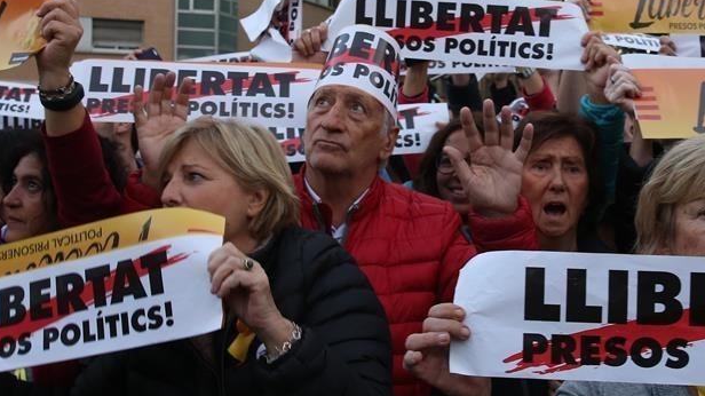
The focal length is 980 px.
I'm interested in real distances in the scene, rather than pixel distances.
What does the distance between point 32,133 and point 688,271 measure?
7.89 ft

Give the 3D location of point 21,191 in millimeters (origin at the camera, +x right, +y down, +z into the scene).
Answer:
(-1142, -23, 3439)

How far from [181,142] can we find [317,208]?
0.63m

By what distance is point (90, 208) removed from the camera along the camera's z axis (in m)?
3.13

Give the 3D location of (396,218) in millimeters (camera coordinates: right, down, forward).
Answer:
(142, 63, 3116)

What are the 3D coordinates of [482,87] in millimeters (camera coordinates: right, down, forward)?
(954, -810, 7098)

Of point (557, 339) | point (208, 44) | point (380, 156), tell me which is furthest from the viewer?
point (208, 44)

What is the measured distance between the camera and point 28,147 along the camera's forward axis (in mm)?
3519

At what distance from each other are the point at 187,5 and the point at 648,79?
27.6 meters

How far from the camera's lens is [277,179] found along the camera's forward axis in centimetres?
280

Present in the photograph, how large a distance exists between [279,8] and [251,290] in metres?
5.46

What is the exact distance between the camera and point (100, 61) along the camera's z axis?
4567mm

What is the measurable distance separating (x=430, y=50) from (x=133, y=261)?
2442 mm

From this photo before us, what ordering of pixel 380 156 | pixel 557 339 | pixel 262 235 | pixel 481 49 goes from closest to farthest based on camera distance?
1. pixel 557 339
2. pixel 262 235
3. pixel 380 156
4. pixel 481 49

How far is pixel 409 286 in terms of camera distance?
2.96 meters

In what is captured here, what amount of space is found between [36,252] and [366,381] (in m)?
0.96

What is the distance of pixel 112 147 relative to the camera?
4000mm

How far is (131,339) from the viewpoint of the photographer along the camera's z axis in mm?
2444

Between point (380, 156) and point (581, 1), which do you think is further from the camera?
point (581, 1)

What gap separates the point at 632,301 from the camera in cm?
222

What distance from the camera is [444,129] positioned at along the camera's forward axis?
4.20 m

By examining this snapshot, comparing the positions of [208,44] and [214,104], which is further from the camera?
[208,44]
